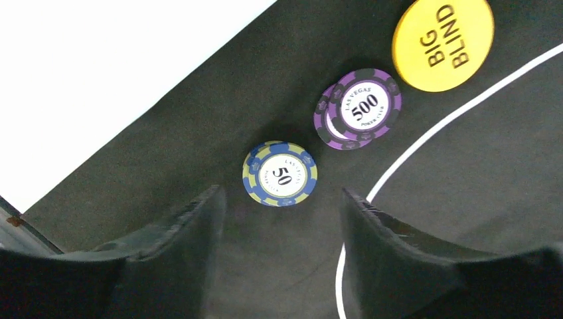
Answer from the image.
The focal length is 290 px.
Would you be wrong to say the yellow big blind button at (444,31) is in neither the centre nor the left of the picture? -> No
To set a cup down as far from the yellow big blind button at (444,31) as possible, which side of the image should it go on, left or right? -> Left
Starting from the middle of the photo, should the arm slide right or left to avoid the chip at (366,100)? -> Left
